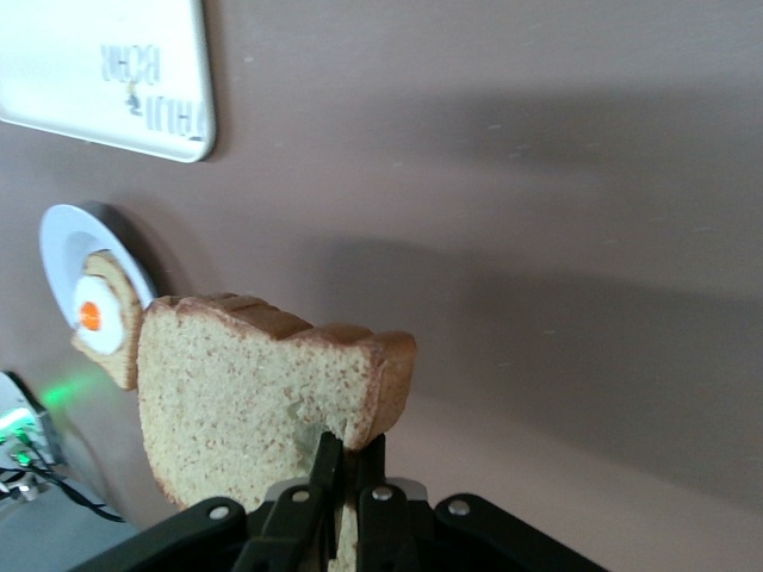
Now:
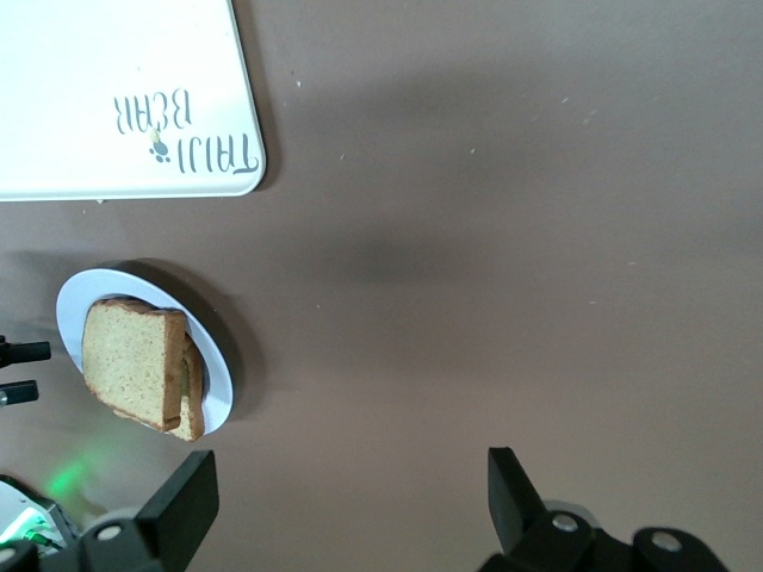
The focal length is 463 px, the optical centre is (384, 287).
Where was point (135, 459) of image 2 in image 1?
[103, 392]
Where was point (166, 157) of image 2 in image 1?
[138, 111]
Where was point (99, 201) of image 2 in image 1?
[87, 143]
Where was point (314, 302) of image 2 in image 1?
[247, 286]
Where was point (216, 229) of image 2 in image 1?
[173, 192]
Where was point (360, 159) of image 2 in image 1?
[296, 149]
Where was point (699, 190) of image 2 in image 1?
[635, 265]
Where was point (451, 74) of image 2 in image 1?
[386, 75]
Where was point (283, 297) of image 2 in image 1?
[222, 274]
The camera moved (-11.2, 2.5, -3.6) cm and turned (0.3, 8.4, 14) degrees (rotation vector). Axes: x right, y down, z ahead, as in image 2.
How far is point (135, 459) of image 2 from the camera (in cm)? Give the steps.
In image 1: (103, 392)
Lens distortion: small
Without the rotation = (103, 392) rotated by (-0.3, -8.4, -14) degrees = (40, 486)
Parallax in x = 40 - 135 = -95 px
Pixels from centre = 40 - 384 = -344 px
Depth = (focal length * move right - pixels from centre * move ahead) / parallax = (463 * (-11.2) - (-344) * (-3.6)) / (-95) = (-5185.6 - 1238.4) / (-95) = -6424 / (-95) = 67.6 cm
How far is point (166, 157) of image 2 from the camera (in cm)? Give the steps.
In image 1: (138, 111)
Lens distortion: small
Without the rotation = (138, 111) rotated by (-0.3, -8.4, -14) degrees = (3, 176)
Parallax in x = 3 - 166 = -163 px
Pixels from centre = 3 - 384 = -381 px
Depth = (focal length * move right - pixels from centre * move ahead) / parallax = (463 * (-11.2) - (-381) * (-3.6)) / (-163) = (-5185.6 - 1371.6) / (-163) = -6557.2 / (-163) = 40.2 cm
